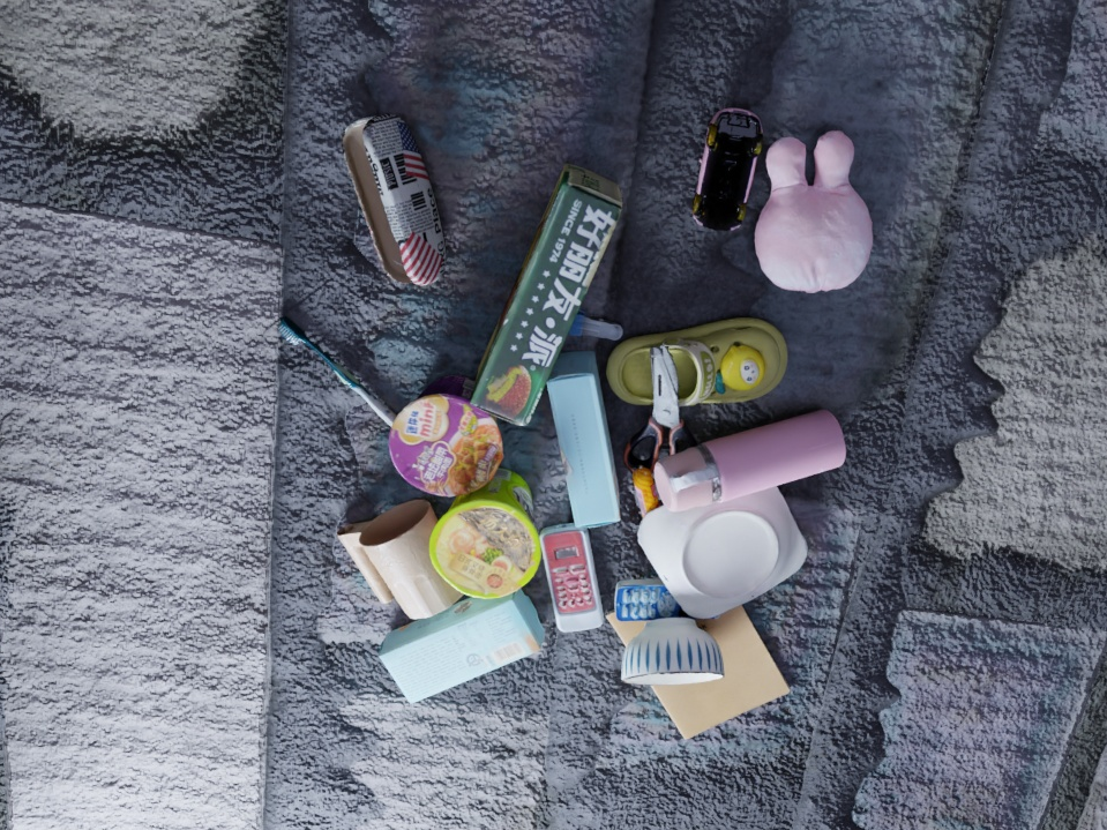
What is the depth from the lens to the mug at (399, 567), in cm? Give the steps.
Opposite edges: (383, 512), (426, 618)
True span across the view: about 12.6 cm
Span in pixels = sqrt((426 - 383)^2 + (618 - 512)^2) = 114 px
Focal length: about 1060 px
Distance from the camera = focal length * true span / span in pixels = 1060 * 12.6 / 114 = 117.2 cm
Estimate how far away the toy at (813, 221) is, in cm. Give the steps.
Opposite edges: (827, 131), (827, 291)
True span across the view: about 15.9 cm
Span in pixels = 291 - 131 = 160 px
Distance from the camera = focal length * true span / span in pixels = 1060 * 15.9 / 160 = 105.3 cm
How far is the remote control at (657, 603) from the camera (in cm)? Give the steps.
Opposite edges: (616, 618), (689, 612)
True span across the view: about 8.4 cm
Span in pixels = sqrt((689 - 616)^2 + (618 - 612)^2) = 73 px
Distance from the camera = focal length * true span / span in pixels = 1060 * 8.4 / 73 = 122.0 cm
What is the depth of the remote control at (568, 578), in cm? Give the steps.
Opposite edges: (561, 525), (582, 631)
True span across the view: about 12.4 cm
Span in pixels = sqrt((582 - 561)^2 + (631 - 525)^2) = 108 px
Distance from the camera = focal length * true span / span in pixels = 1060 * 12.4 / 108 = 121.7 cm
